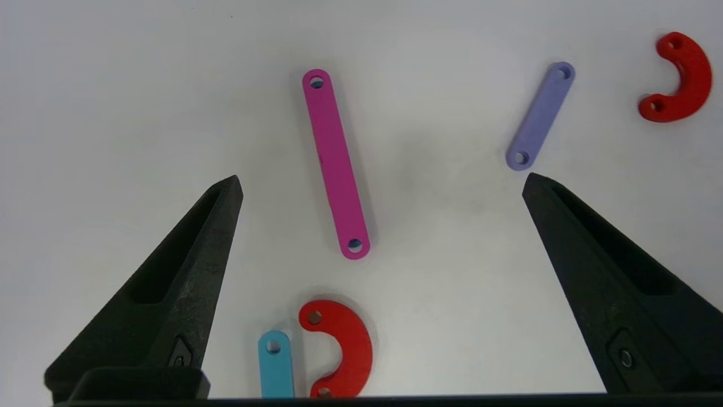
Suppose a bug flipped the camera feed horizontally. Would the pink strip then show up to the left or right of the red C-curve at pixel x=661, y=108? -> right
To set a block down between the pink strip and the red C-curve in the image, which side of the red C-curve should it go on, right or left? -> left
